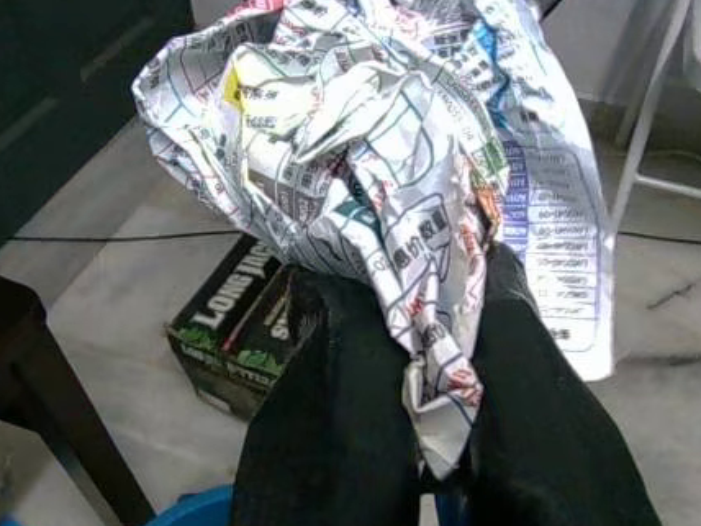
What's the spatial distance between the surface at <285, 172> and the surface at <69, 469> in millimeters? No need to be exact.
670 millimetres.
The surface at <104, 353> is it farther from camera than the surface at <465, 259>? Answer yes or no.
Yes.
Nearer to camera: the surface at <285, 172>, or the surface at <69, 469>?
The surface at <285, 172>.
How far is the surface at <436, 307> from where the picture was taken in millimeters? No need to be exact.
66 millimetres.
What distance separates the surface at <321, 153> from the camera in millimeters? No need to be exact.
76 millimetres.
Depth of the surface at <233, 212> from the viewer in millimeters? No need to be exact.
85 millimetres.
